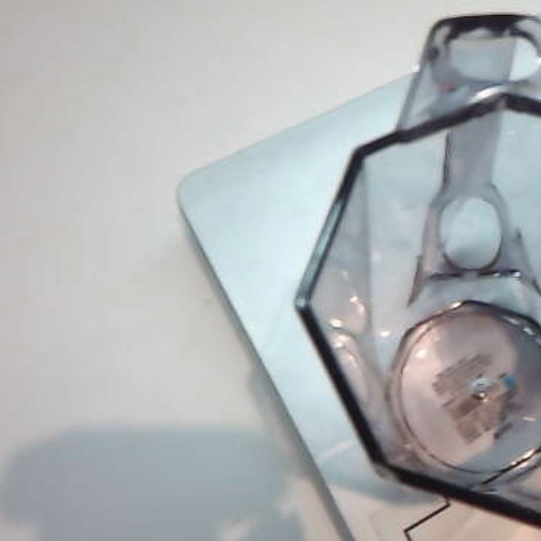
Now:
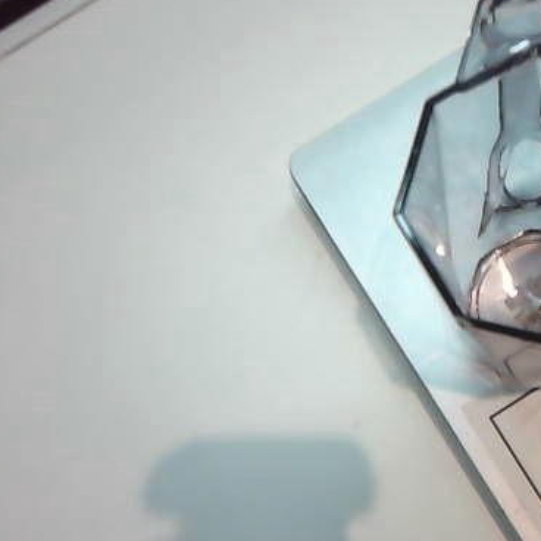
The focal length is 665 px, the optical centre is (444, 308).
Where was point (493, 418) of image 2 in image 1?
[408, 532]
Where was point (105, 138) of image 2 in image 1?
out of view
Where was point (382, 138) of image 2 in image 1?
[299, 172]
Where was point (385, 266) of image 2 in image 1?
[288, 329]
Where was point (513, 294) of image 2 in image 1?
[443, 376]
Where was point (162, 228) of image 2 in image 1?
[6, 254]
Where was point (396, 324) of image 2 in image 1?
[295, 403]
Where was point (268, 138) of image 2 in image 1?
[157, 156]
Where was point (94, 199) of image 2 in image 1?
out of view
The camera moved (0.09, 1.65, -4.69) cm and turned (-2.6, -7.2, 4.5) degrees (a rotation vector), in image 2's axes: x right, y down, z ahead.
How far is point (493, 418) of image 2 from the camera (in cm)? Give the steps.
In image 1: (408, 532)
Lens distortion: small
With the camera's turn undone = (408, 532) rotated by (2.6, 7.2, -4.5) degrees = (508, 498)
Disparity in y = 498 - 418 = 80 px
Pixels from centre = 498 - 308 = 190 px
Depth = (focal length * move down - pixels from centre * move ahead) / disparity = (665 * 1.65 - 190 * (-4.69)) / 80 = (1097.25 - (-891.1)) / 80 = 1988.35 / 80 = 24.9 cm
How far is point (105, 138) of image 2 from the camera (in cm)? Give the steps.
In image 1: out of view, so can't triangulate
Estimated depth: about 31.9 cm
